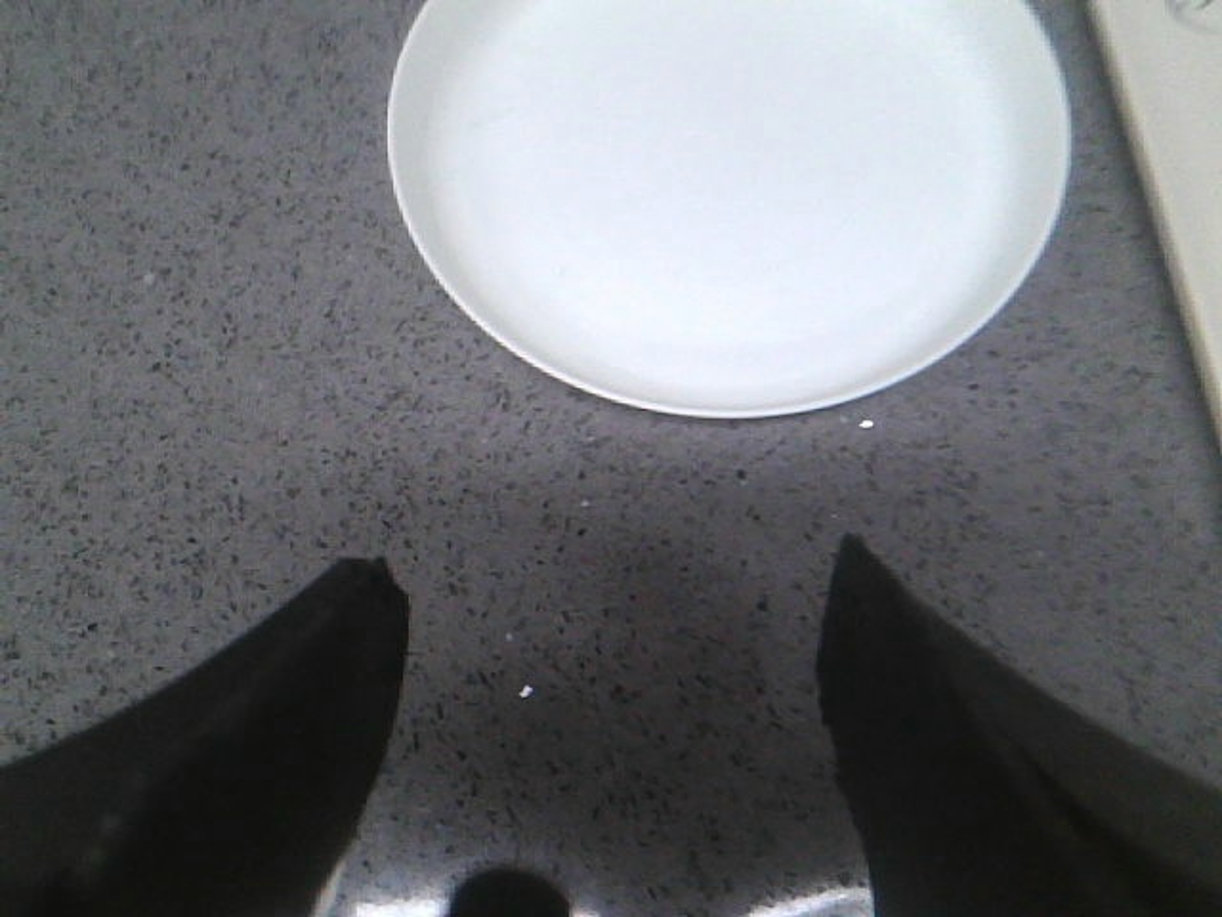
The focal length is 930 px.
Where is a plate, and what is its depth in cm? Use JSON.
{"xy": [715, 209], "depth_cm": 27.1}
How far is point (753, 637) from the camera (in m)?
0.23
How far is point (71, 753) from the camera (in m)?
0.07
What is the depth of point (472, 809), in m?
0.21
